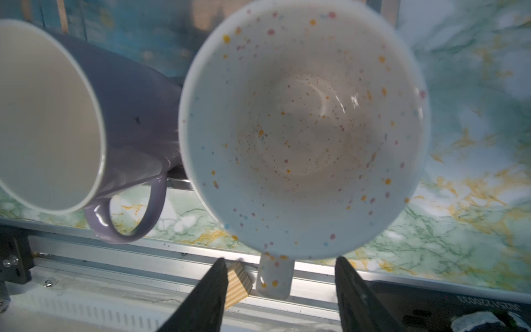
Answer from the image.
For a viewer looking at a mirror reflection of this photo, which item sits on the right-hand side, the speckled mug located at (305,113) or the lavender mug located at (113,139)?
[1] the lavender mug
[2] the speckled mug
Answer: [1]
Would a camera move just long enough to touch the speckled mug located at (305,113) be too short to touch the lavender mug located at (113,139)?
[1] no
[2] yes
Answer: [1]
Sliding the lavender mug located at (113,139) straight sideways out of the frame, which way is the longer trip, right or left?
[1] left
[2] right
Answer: [2]
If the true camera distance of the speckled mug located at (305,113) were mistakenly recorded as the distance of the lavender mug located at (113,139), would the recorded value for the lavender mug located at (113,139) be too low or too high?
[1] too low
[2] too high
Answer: [2]
